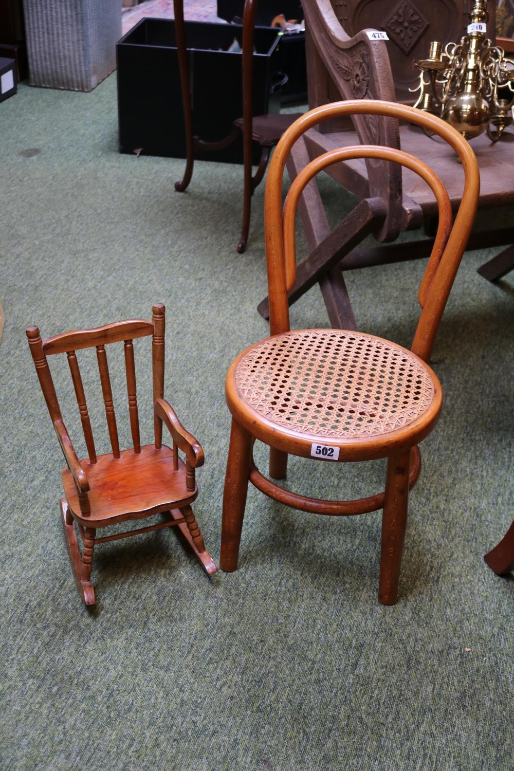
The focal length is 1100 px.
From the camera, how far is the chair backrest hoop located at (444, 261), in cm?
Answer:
It's roughly 153 centimeters from the lens.
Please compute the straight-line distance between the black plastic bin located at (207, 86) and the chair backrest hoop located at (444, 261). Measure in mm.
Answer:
It's about 1515 millimeters.
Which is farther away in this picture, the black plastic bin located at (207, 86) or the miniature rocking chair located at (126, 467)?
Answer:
That would be the black plastic bin.
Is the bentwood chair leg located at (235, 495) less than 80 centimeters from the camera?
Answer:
no
